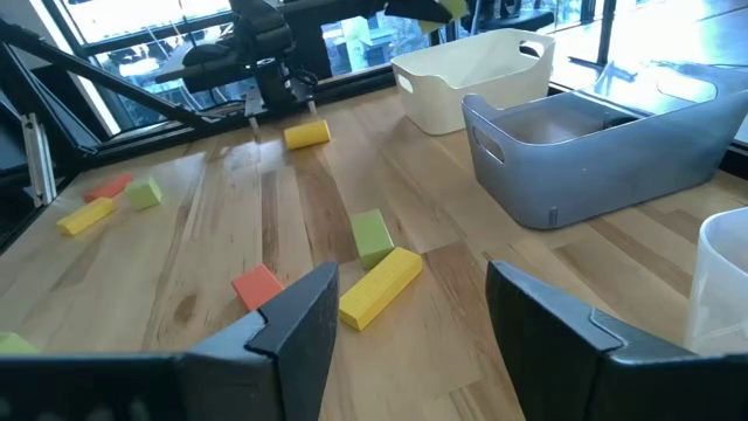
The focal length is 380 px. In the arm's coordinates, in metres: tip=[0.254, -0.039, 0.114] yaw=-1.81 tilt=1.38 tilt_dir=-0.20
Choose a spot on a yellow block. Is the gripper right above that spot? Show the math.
Yellow block: pixel (388, 278)
Going straight down, the gripper lands: below the picture
Error right in the picture ≈ -0.026 m
Error up in the picture ≈ 0.129 m
Picture right, in the arm's axes = (cos(yaw), sin(yaw)) = (cos(-1.81), sin(-1.81)) = (-0.237, -0.972)
Picture up, in the arm's axes = (-sin(yaw), cos(yaw)) = (0.972, -0.237)
Move = error right * picture right + error up * picture up = -0.026 * (-0.237, -0.972) + 0.129 * (0.972, -0.237) = (0.132, -0.005) m
New position = tip + move = (0.254, -0.039) + (0.132, -0.005) = (0.386, -0.044) m
Length of the move = sqrt(0.132^2 + (-0.005)^2) = 0.132 m
Lined up (within 0.02 m)? 0.132 >= 0.02, so no
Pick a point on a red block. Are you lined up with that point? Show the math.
Red block: pixel (258, 285)
Going straight down, the gripper lands: below the picture
Error right in the picture ≈ -0.130 m
Error up in the picture ≈ 0.139 m
Picture right, in the arm's axes = (cos(yaw), sin(yaw)) = (cos(-1.81), sin(-1.81)) = (-0.237, -0.972)
Picture up, in the arm's axes = (-sin(yaw), cos(yaw)) = (0.972, -0.237)
Move = error right * picture right + error up * picture up = -0.130 * (-0.237, -0.972) + 0.139 * (0.972, -0.237) = (0.166, 0.093) m
New position = tip + move = (0.254, -0.039) + (0.166, 0.093) = (0.420, 0.054) m
Length of the move = sqrt(0.166^2 + 0.093^2) = 0.190 m
Lined up (within 0.02 m)? 0.190 >= 0.02, so no
